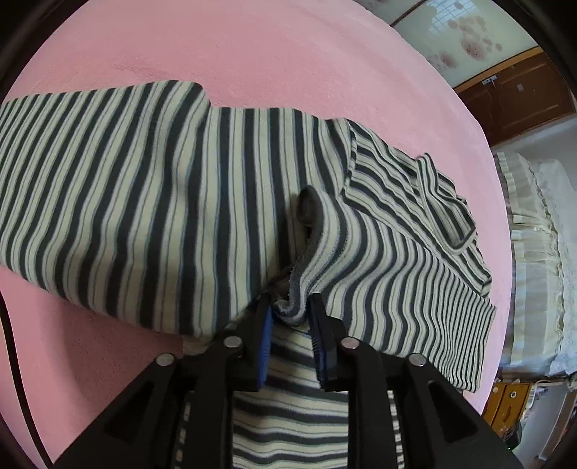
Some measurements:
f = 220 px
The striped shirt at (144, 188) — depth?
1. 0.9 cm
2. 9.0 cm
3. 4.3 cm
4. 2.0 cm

2.

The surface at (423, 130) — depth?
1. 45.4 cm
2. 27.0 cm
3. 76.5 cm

2.

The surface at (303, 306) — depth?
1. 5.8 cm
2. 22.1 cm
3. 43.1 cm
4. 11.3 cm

4.

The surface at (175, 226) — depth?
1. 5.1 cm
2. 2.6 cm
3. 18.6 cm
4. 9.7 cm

4.

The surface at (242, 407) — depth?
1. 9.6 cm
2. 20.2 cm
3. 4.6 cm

1.

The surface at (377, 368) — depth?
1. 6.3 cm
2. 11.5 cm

1.

